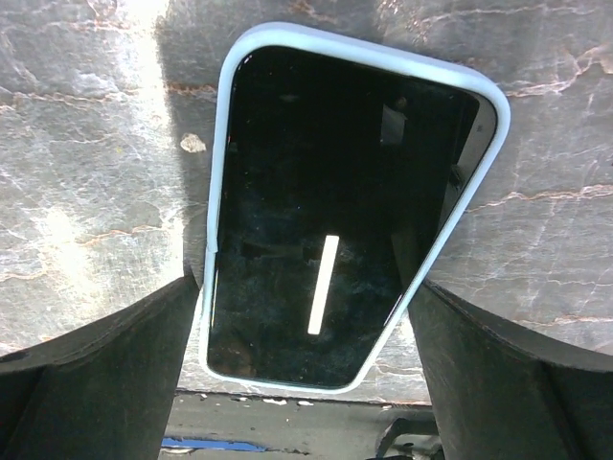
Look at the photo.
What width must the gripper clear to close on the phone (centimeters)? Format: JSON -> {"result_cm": 7.8}
